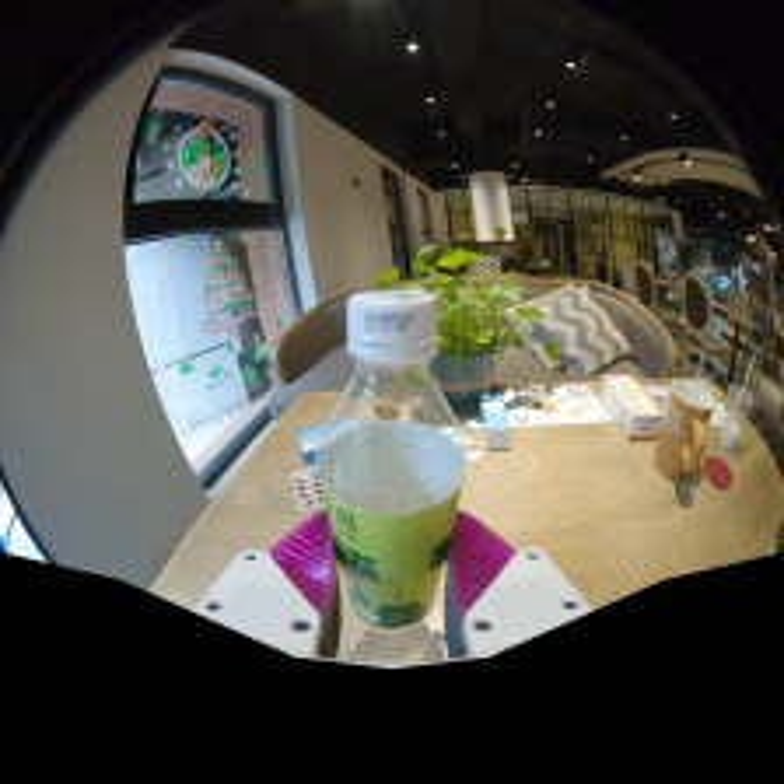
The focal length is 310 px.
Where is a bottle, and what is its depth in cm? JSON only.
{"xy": [390, 456], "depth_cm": 9.0}
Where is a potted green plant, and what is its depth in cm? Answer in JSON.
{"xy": [474, 330], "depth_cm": 47.7}
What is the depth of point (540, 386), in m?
0.614
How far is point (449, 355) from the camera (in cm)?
51.7
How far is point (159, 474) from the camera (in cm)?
67.4
